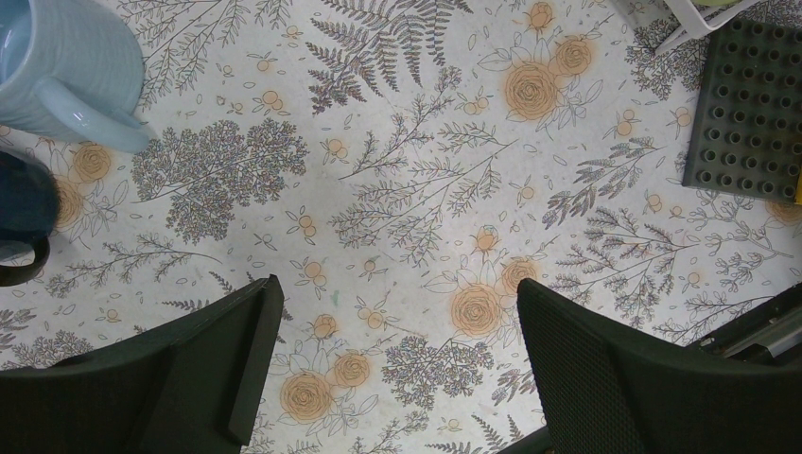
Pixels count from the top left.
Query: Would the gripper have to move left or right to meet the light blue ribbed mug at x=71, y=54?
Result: left
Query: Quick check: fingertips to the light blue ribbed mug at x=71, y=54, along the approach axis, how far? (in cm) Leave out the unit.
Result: 14.9
